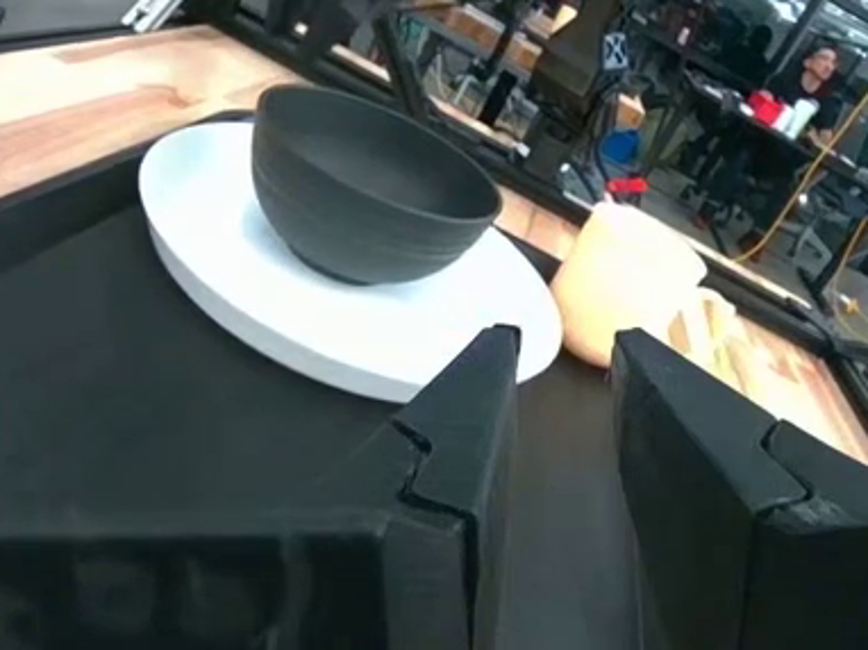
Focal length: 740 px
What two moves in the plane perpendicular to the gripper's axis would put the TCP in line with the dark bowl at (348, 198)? Left: 9.1 centimetres, then down: 5.3 centimetres.
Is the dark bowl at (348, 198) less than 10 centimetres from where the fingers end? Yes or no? No.
